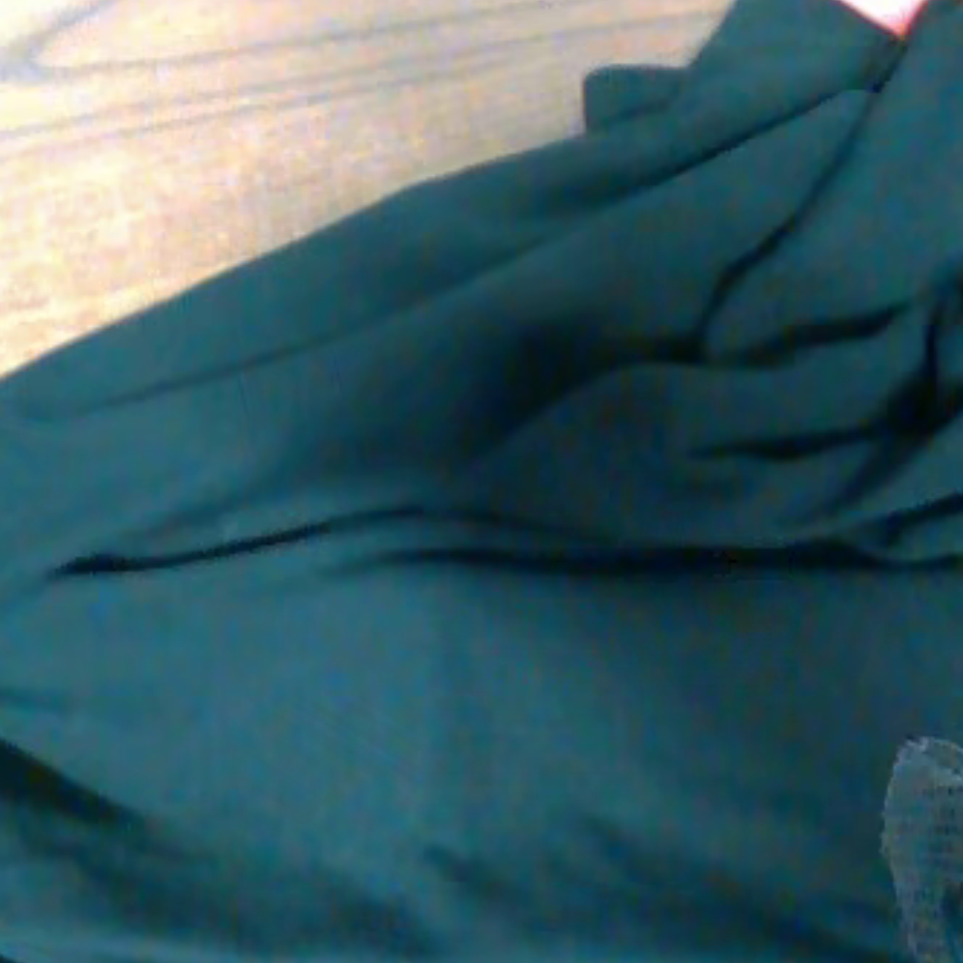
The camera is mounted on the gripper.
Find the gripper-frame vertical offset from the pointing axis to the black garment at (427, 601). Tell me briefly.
You'd move 8 cm down.
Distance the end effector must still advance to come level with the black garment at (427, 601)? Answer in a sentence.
Projected onto the approach axis, the distance from the fingertips to the black garment at (427, 601) comes to 17 cm.
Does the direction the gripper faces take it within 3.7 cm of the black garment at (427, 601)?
no
